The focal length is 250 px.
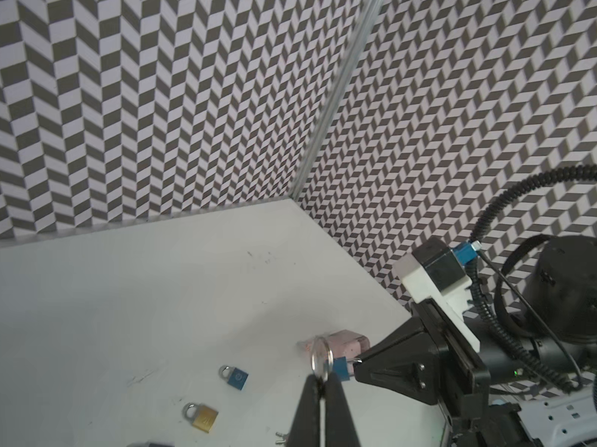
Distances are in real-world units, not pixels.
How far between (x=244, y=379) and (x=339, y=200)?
0.601 metres

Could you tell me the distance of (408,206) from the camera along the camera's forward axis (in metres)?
0.716

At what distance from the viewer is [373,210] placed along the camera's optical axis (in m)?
0.783

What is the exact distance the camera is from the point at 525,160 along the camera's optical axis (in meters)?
0.538

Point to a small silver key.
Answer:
[321, 368]

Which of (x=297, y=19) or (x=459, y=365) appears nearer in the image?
(x=459, y=365)

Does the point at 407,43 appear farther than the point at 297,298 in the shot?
Yes

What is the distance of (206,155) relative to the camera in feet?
2.006

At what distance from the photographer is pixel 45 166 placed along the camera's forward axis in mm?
426

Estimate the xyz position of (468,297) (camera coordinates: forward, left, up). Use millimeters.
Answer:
(199, -145, -58)

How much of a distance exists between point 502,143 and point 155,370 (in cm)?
79.4

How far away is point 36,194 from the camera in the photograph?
17.18 inches

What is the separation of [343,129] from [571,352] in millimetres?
724

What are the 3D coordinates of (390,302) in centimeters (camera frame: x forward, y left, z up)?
(68.8, -26.5, -21.4)

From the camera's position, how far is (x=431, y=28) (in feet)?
1.998

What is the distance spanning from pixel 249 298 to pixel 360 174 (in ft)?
1.639

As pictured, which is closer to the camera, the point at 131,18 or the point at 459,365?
the point at 459,365

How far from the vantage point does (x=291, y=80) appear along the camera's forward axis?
654mm
